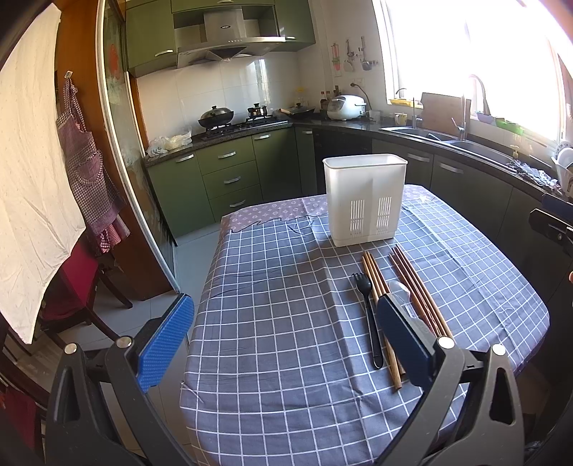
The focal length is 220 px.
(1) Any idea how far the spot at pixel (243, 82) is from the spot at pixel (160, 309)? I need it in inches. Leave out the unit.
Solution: 85.7
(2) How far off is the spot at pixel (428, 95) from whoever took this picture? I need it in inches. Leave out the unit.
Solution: 41.4
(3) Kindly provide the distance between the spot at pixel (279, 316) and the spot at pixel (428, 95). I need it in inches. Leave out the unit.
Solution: 65.3
